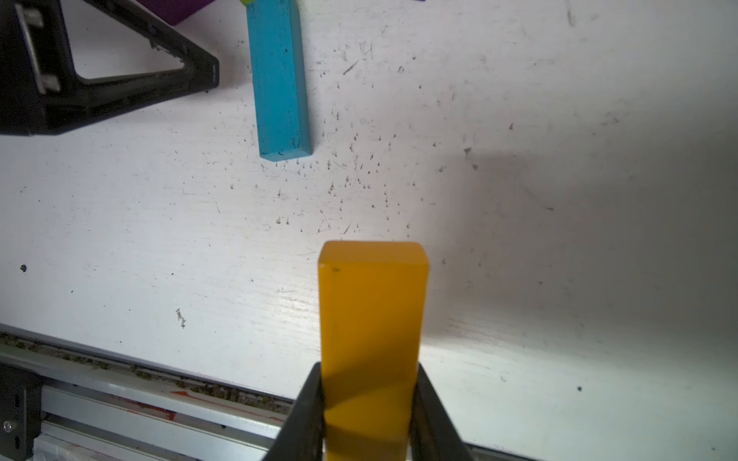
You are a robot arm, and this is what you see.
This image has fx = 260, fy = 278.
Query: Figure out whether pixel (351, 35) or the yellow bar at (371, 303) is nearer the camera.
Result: The yellow bar at (371, 303).
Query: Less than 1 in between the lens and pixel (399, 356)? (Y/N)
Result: N.
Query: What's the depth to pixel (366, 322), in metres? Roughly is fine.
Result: Approximately 0.07 m.
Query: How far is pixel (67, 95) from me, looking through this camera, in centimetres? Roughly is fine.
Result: Approximately 11 cm.
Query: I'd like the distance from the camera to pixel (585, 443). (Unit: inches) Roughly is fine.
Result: Approximately 6 in.
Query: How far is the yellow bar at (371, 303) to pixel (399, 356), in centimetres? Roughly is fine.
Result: Approximately 2 cm.
